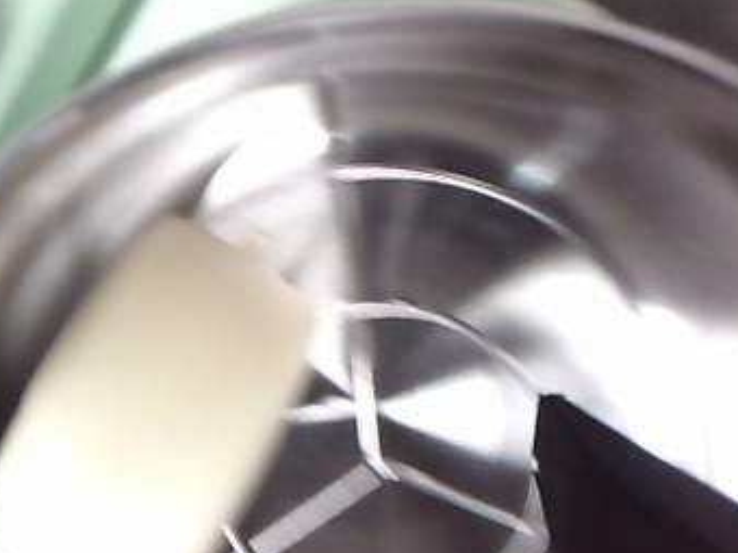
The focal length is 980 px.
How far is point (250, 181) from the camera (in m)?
0.158
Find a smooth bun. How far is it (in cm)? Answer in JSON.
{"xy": [140, 428], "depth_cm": 13.4}
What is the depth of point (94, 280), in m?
0.149
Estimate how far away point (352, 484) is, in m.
0.179
